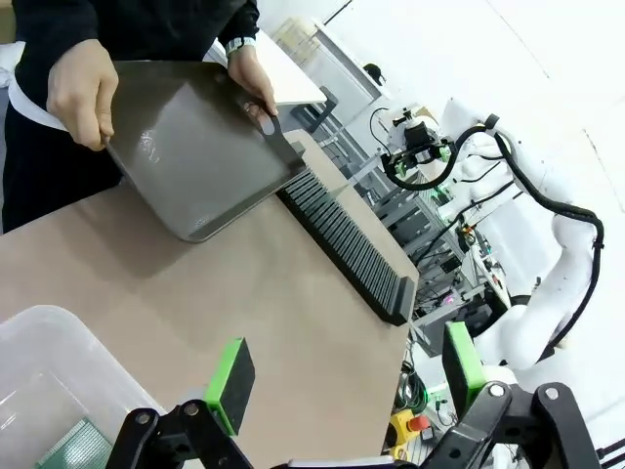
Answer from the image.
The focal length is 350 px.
Prompt: Say the depth of the surface at (x=90, y=69). [centimeters]
Response: Approximately 29.3 cm.

Prompt: How far does the surface at (x=513, y=290) lie from the point of view of this shot in centimeters?
Response: Approximately 254.2 cm.

Prompt: Please tell me the depth of the surface at (x=86, y=25) as seen from the camera. [centimeters]
Response: Approximately 28.9 cm.

Prompt: By how much does the camera's distance to the surface at (x=502, y=63) exceed its distance to the surface at (x=167, y=451) in centimeters?
Response: Approximately 307.2 cm.

Prompt: Which has more distance from the camera: the surface at (x=426, y=308) or the surface at (x=145, y=186)?
Response: The surface at (x=426, y=308).

